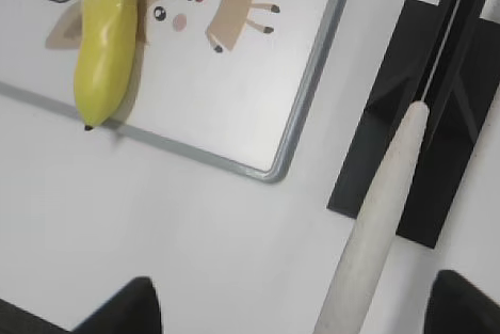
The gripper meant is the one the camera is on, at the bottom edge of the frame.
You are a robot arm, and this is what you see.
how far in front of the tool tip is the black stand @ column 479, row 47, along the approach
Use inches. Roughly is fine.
Roughly 10 inches.
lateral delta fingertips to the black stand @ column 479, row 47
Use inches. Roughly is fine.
5 inches right, roughly.
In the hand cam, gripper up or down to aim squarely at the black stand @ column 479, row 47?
The answer is up.
